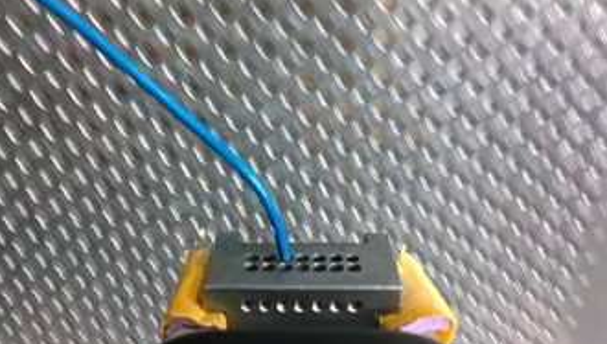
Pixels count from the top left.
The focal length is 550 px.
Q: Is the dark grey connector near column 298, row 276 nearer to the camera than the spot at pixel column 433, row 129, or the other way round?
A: That's the dark grey connector near column 298, row 276.
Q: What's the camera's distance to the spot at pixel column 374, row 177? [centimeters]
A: I'd say 32.8 cm.
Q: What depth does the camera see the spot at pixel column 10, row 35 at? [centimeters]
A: 27.8 cm or so.
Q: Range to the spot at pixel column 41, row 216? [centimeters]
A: It's roughly 33.2 cm from the lens.
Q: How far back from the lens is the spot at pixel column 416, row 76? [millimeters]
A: It's roughly 299 mm from the lens.
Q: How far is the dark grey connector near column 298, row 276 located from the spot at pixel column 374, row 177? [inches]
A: It comes to 8.5 in.
